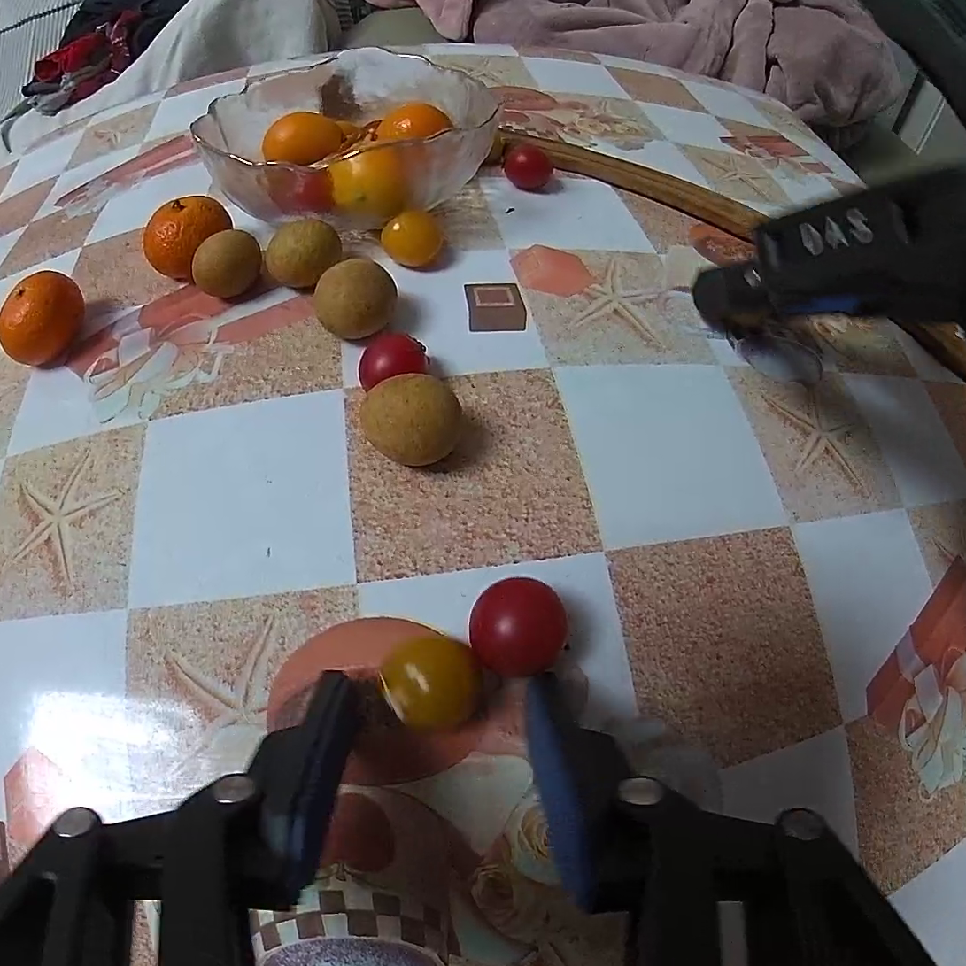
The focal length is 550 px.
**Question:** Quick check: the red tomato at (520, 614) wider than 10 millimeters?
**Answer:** Yes

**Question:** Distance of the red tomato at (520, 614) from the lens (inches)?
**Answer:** About 4.5 inches

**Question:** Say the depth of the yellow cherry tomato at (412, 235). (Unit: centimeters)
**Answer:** About 17.0 centimeters

